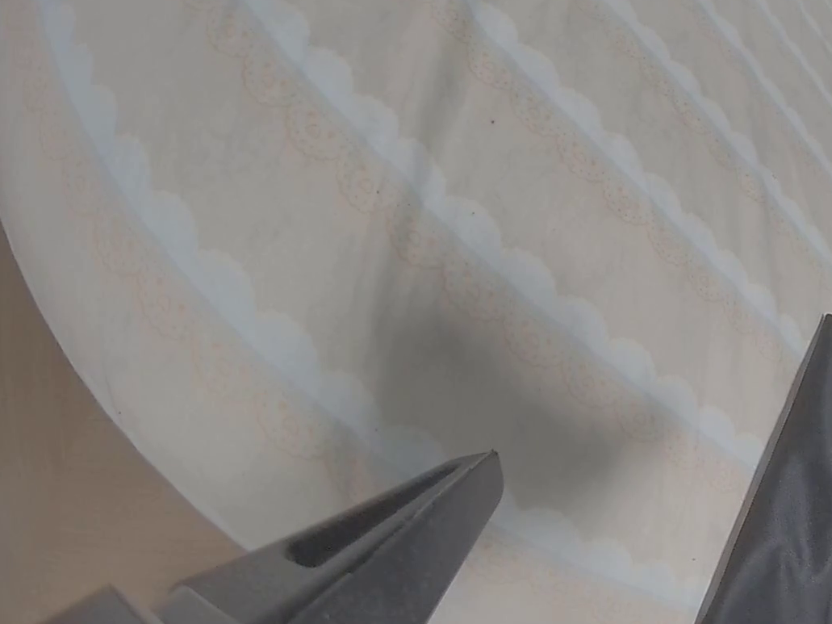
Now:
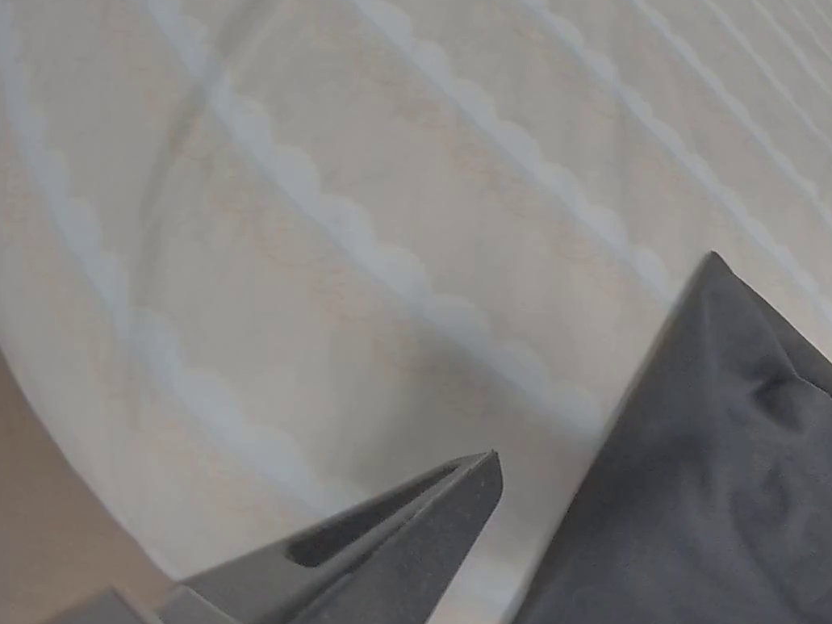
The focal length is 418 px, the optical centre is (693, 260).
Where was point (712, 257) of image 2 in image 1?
[828, 318]
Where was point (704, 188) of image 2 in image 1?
[819, 256]
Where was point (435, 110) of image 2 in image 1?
[634, 206]
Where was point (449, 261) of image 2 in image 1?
[662, 345]
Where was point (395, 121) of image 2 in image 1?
[605, 219]
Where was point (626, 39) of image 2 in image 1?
[757, 118]
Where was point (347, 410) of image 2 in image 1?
[598, 481]
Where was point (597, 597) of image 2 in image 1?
[766, 595]
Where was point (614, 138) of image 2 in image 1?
[760, 219]
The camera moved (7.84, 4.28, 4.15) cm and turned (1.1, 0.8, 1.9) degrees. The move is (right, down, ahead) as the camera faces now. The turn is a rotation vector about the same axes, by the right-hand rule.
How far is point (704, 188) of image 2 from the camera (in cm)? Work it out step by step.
Same point in image 1: (819, 256)
Lens distortion: small
With the camera's turn undone = (819, 256) rotated by (-1.1, -0.8, -1.9) degrees = (813, 260)
Parallax in x = 813 - 704 = 109 px
Pixels from centre = 813 - 693 = 120 px
Depth = (focal length * move right - pixels from centre * move ahead) / parallax = (418 * 7.84 - 120 * 4.15) / 109 = (3277.12 - 498) / 109 = 2779.12 / 109 = 25.5 cm
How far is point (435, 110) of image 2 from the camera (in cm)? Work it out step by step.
Same point in image 1: (634, 206)
Lens distortion: too large to triangulate
Estimated depth ≈ 15.4 cm
